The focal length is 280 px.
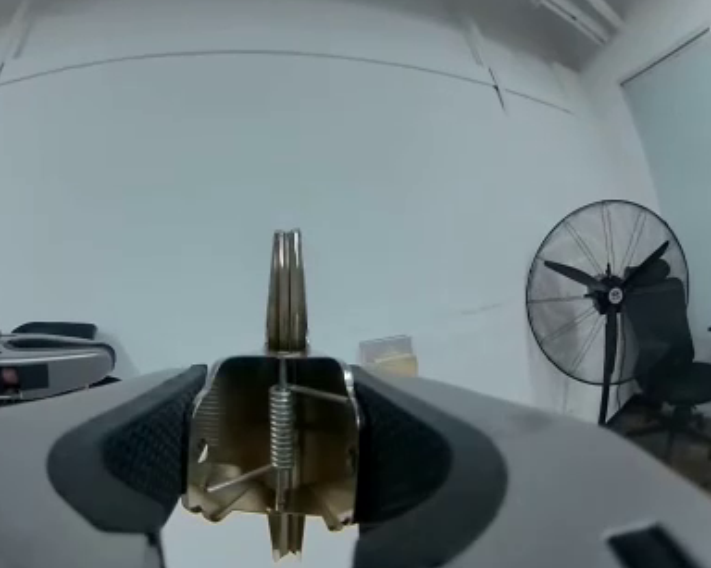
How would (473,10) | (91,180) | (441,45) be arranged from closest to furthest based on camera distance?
(91,180) < (441,45) < (473,10)

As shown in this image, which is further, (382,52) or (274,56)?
(382,52)

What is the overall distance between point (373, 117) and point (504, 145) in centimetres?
74.1

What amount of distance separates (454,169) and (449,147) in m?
0.103

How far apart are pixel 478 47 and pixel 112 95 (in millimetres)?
1926

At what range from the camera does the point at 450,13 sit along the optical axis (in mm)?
1286

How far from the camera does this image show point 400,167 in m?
1.041

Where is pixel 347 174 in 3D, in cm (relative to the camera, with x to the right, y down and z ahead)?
(-1.8, -38.3, 95.3)

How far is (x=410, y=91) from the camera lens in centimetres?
108.7

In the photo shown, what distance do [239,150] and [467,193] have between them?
933 mm

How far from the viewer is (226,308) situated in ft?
2.593

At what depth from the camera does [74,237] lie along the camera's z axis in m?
0.585

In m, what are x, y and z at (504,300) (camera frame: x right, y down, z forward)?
(0.645, 0.083, 1.227)

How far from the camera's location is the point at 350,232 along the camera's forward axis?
951 mm

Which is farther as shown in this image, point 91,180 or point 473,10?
point 473,10

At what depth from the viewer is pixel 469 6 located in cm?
137.1

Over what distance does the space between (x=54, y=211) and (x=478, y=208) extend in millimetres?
1625

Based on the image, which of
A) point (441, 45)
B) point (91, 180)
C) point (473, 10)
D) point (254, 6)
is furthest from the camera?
point (473, 10)

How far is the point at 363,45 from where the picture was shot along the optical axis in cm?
101.6

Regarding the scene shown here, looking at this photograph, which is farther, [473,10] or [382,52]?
[473,10]

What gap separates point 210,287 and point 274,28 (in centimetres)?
110.9

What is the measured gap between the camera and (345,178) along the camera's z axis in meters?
0.949

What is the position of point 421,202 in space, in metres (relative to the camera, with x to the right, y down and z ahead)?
(0.259, -0.303, 1.069)
